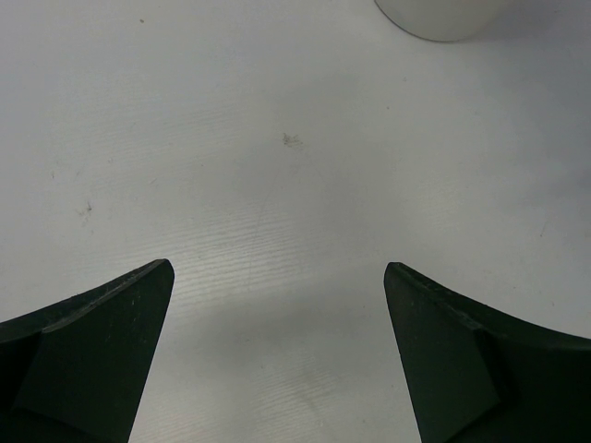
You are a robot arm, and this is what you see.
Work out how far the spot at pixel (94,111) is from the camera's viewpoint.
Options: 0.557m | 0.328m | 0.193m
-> 0.328m
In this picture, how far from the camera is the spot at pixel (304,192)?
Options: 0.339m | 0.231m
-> 0.339m
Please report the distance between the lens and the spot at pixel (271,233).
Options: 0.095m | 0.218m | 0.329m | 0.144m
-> 0.329m
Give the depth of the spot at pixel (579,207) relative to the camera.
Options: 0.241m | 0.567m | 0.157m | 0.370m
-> 0.370m
